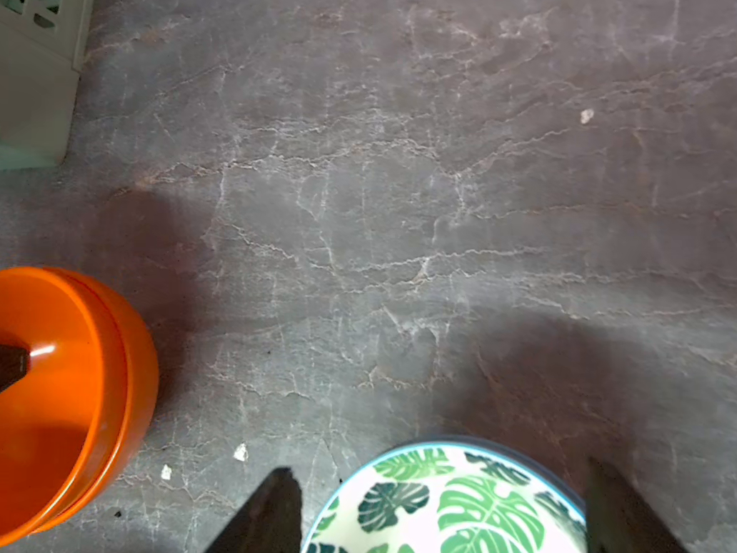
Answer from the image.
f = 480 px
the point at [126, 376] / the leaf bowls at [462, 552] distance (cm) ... 17.2
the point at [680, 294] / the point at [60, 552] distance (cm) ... 35.8
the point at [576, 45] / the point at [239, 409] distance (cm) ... 25.3
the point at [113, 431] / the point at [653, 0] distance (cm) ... 32.2
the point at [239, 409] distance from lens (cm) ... 28.0
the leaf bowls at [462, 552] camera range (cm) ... 20.4
